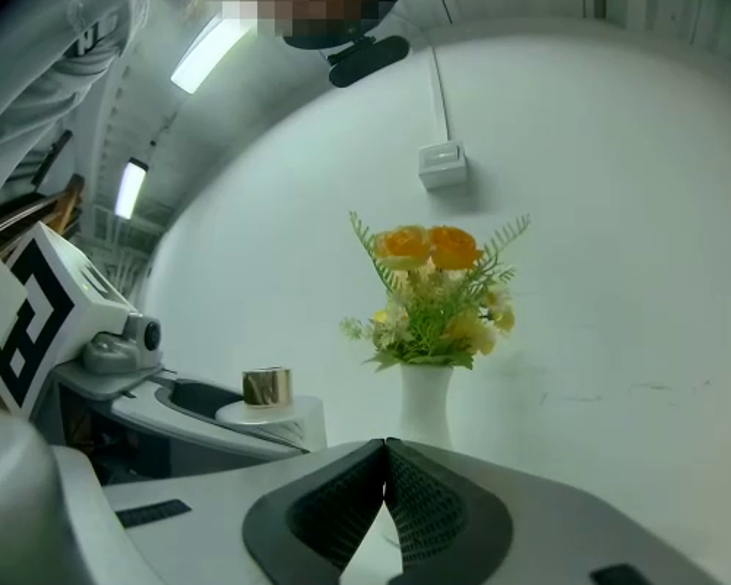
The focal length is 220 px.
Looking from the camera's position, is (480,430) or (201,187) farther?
(201,187)

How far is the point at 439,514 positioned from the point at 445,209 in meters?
0.422

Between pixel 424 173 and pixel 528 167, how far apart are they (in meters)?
0.195

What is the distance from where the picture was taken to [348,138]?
629 mm

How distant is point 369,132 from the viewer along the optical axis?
0.588 m

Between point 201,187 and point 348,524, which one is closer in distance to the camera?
point 348,524

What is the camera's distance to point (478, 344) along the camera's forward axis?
19.5 centimetres

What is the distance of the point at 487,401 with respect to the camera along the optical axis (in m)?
0.257

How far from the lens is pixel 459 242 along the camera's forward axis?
0.497 ft

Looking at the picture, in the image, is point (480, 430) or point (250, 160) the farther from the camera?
point (250, 160)

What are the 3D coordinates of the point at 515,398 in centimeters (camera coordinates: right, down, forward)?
(20.2, 14.1, 23.9)

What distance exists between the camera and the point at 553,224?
0.277 m

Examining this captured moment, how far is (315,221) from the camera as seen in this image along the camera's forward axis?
1.867 ft

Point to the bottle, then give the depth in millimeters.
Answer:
(268, 397), 118 millimeters

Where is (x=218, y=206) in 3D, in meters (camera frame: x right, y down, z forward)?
(-0.802, -0.479, 1.097)

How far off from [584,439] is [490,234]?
33.6cm

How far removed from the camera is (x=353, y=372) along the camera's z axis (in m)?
0.386

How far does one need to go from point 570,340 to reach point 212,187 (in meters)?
1.902
